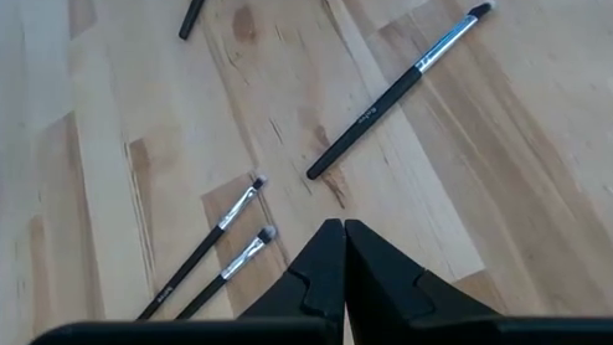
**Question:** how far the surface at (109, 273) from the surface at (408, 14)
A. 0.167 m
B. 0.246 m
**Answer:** B.

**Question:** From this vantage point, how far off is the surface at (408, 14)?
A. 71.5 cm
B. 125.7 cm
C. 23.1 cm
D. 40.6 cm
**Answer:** C.

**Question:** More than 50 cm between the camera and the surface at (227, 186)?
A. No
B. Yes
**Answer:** A.

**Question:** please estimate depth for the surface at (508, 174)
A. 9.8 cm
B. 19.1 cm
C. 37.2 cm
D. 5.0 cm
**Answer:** B.

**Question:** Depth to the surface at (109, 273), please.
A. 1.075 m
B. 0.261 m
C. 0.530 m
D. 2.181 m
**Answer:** B.

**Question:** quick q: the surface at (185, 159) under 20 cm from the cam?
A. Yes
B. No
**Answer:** B.

